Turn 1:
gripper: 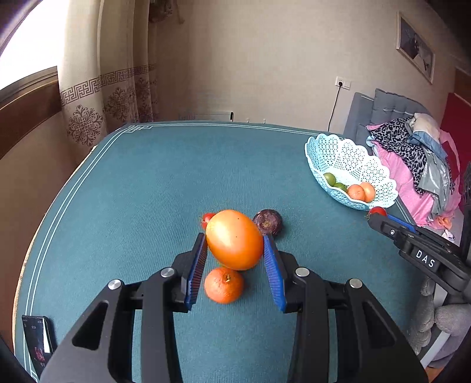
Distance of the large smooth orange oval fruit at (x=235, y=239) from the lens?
roughly 0.110 meters
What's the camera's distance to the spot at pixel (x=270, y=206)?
roughly 0.277 meters
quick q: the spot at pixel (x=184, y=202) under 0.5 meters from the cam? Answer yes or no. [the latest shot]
yes
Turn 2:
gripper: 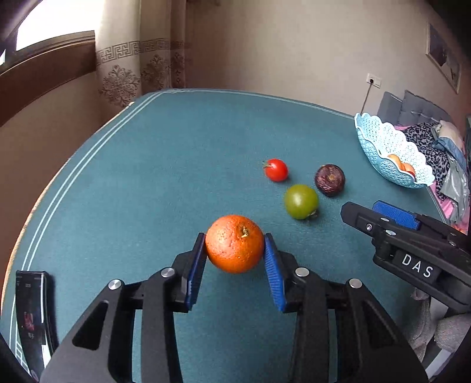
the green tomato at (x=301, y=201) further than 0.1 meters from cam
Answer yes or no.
yes
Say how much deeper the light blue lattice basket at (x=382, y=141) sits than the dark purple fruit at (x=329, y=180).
roughly 0.115 meters
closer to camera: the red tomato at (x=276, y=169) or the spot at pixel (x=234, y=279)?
the spot at pixel (x=234, y=279)
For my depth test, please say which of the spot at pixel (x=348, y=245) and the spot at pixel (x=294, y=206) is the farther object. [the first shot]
the spot at pixel (x=294, y=206)
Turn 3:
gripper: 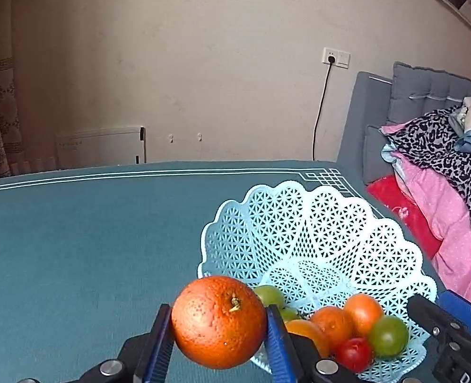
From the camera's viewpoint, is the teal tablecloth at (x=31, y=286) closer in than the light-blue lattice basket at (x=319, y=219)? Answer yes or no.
yes
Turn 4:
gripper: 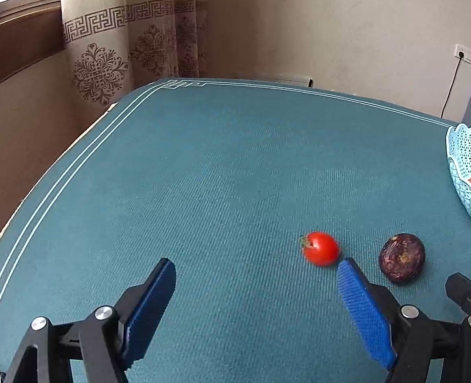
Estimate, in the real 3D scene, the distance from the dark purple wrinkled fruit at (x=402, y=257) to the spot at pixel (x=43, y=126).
roughly 0.644 meters
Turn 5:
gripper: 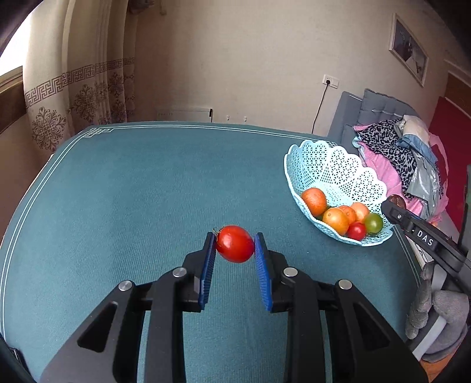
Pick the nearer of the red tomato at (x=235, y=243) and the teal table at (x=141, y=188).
the red tomato
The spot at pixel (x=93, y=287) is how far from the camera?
roughly 0.133 meters
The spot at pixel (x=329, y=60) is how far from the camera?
roughly 1.051 meters
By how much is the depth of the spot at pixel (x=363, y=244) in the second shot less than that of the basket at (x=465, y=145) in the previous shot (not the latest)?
0.092 meters
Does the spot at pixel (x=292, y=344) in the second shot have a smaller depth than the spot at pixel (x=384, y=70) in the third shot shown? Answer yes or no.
yes
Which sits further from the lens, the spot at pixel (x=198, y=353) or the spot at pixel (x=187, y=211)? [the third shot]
the spot at pixel (x=187, y=211)
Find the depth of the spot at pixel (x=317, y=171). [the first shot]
roughly 0.263 meters
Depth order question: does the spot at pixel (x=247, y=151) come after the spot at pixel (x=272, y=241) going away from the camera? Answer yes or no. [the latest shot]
yes
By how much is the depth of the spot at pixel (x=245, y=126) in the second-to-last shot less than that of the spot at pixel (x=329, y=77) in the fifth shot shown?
0.836 meters
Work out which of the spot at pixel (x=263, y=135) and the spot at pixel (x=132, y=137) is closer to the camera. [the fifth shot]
the spot at pixel (x=132, y=137)
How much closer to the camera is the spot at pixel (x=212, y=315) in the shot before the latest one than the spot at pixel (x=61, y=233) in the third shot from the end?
0.135 meters
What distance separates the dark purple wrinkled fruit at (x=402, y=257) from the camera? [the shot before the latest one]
roughly 0.158 meters
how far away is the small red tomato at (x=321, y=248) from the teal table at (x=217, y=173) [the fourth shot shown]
roughly 0.129 meters
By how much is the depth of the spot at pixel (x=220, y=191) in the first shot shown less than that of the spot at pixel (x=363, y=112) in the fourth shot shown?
0.093 meters
